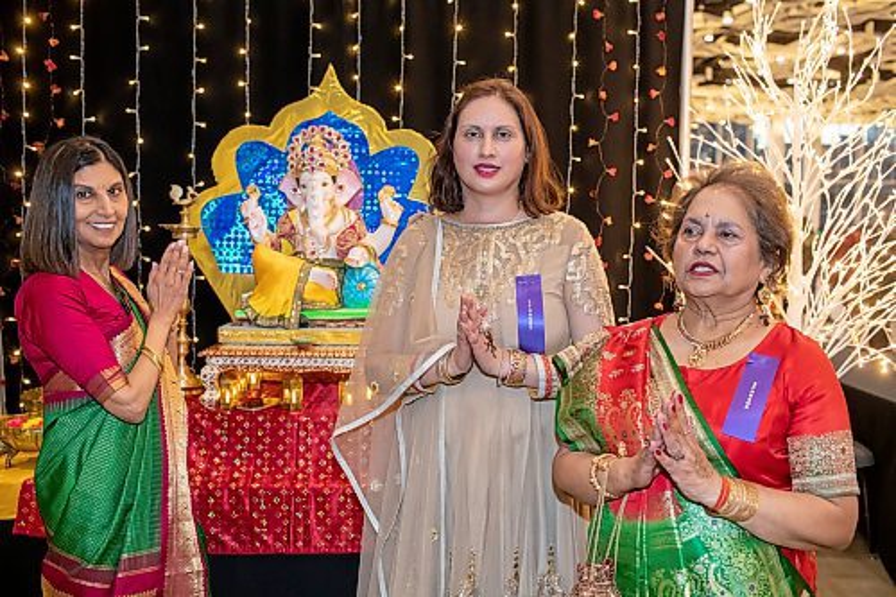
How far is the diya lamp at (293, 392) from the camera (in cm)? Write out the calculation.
Edge pixels: (293, 373), (291, 410)
Real size ≈ 13.8 cm
Size in pixels = √((293 - 291)² + (410 - 373)²) = 37 px
Focal length ≈ 970 px
Distance from the camera = focal length × real size / size in pixels = 970 × 13.8 / 37 = 361.8 cm
